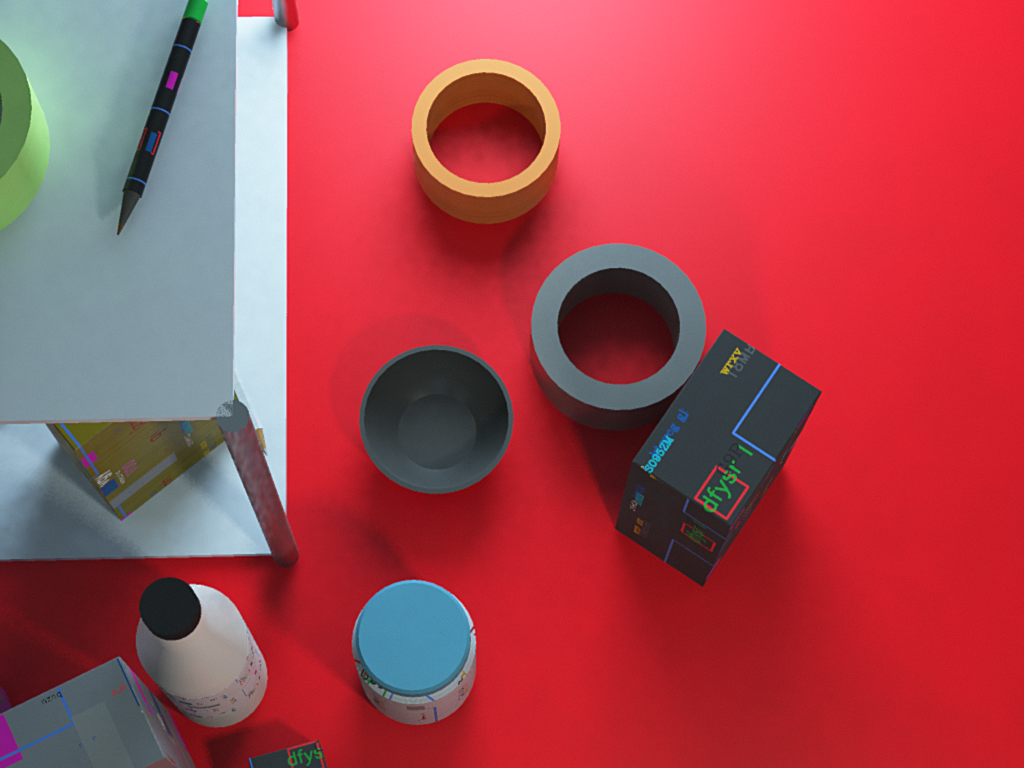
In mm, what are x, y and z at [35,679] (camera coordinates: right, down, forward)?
(-290, 180, 1382)

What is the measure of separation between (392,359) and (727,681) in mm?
285

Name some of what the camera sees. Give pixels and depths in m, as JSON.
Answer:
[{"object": "pen", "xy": [161, 108], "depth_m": 1.136}]

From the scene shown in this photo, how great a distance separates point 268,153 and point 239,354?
0.138 m

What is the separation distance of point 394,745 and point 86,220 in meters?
0.412

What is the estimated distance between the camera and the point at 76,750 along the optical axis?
45.83 inches

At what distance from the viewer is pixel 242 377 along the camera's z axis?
4.698 feet

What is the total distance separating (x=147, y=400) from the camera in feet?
3.618

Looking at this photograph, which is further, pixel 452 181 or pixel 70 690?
pixel 452 181

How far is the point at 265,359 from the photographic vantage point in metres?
1.436

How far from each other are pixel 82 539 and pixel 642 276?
38.3 cm

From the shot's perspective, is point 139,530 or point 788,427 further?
point 139,530

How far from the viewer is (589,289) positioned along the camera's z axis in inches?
56.71

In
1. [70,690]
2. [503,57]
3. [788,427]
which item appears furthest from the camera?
[503,57]

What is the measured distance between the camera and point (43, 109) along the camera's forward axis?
3.758 feet

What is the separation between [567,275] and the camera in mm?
1410

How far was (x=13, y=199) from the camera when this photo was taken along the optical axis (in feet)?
3.644

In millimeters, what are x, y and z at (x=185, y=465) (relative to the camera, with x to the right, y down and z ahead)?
(-202, 50, 1403)
